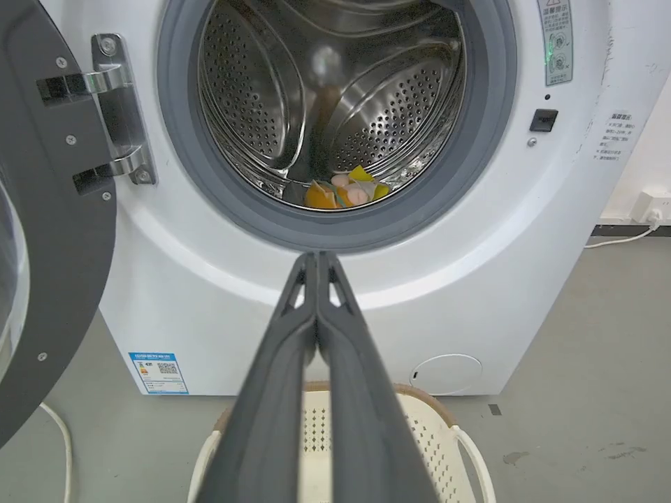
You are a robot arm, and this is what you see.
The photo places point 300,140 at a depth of 0.735 m.
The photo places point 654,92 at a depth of 0.331 m.
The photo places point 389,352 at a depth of 0.518 m.
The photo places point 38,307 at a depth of 0.290 m.
